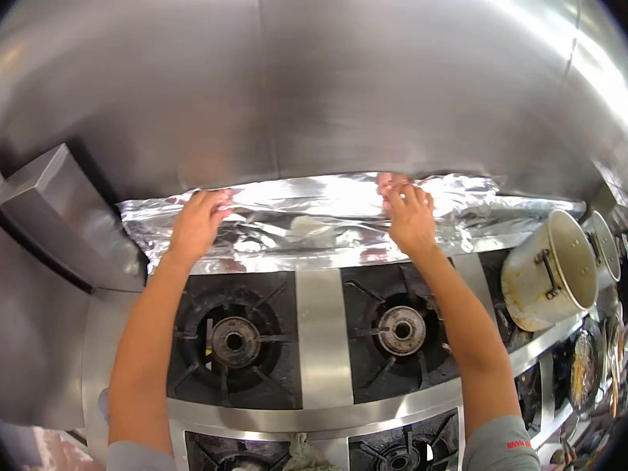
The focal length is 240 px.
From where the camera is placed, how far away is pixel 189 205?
0.374 m

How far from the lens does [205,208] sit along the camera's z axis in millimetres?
387

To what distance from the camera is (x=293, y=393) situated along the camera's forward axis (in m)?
0.394

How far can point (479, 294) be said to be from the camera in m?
0.499

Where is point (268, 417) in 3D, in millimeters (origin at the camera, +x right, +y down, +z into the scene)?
(-93, 392, 403)

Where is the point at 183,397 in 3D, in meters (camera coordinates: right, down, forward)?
(-0.267, 0.343, 0.364)

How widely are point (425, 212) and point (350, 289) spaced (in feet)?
0.745

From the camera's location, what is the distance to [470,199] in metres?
0.483

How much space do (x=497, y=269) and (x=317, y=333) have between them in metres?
0.541

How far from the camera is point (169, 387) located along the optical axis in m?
0.360

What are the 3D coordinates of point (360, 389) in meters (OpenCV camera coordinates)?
(0.095, 0.307, 0.403)

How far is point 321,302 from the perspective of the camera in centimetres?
49.0

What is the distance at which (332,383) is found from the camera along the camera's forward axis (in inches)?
15.91

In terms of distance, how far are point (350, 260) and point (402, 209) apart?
18.3 centimetres

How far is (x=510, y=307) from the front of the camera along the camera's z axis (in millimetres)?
451

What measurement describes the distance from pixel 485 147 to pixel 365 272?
86.7cm
